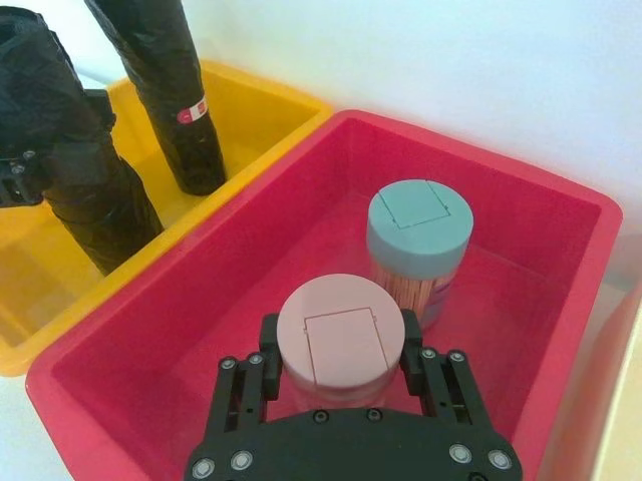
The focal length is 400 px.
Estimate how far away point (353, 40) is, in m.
0.25
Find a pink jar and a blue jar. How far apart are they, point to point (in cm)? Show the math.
Pink jar: at (337, 340), depth ≈ 14.0 cm
Blue jar: at (419, 235), depth ≈ 17.9 cm
Gap across the image ≈ 5.4 cm
Depth gap = 17.9 - 14.0 = 3.9 cm
Total distance = √(gap across the image² + depth gap²) = √(5.4² + 3.9²) = 6.7 cm
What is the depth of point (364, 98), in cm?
27.8
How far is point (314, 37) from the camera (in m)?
0.27
